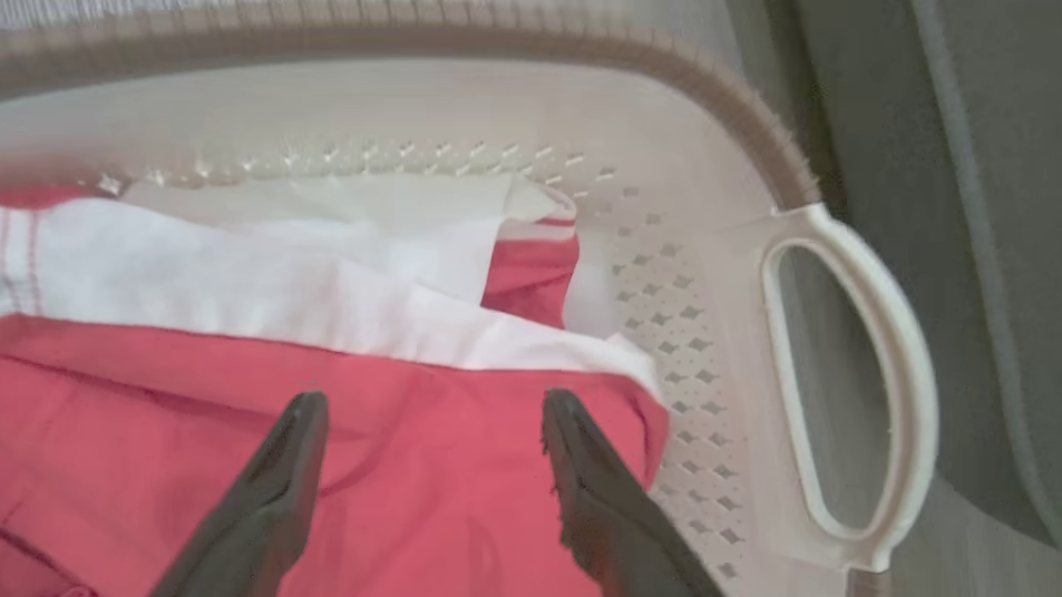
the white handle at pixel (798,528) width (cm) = 6.1
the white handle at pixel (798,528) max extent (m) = 0.118
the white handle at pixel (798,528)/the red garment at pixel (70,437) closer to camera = red garment
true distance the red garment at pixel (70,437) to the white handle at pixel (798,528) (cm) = 23.9
